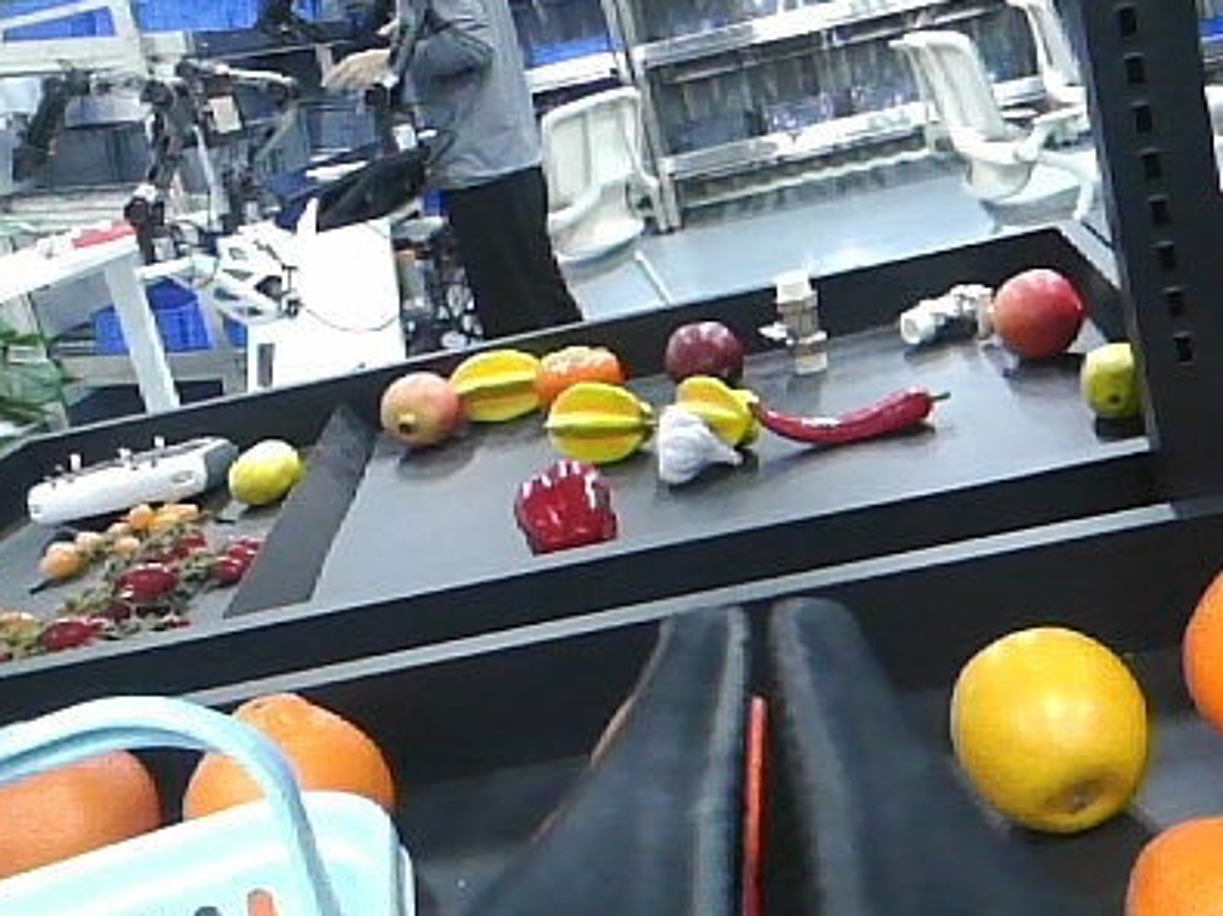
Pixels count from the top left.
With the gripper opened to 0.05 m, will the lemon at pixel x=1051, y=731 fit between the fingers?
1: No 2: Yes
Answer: 1
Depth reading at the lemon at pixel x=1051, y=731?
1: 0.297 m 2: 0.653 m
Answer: 2
